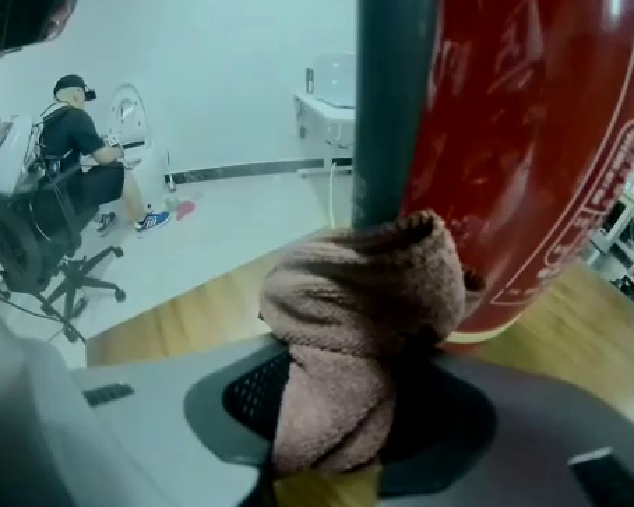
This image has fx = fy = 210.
Can you tell me whether point x=278, y=70 or point x=158, y=161 is closer to the camera?
A. point x=158, y=161 B. point x=278, y=70
B

Can you tell me whether point x=198, y=275 or point x=214, y=303 is closer to the camera?
A. point x=214, y=303 B. point x=198, y=275
A

Can you tell me whether point x=261, y=63 or point x=193, y=197 is closer to the camera?
A. point x=261, y=63 B. point x=193, y=197
A

For this image, determine the depth of point x=219, y=116.
A. 3.10 m B. 6.41 m C. 1.50 m
C

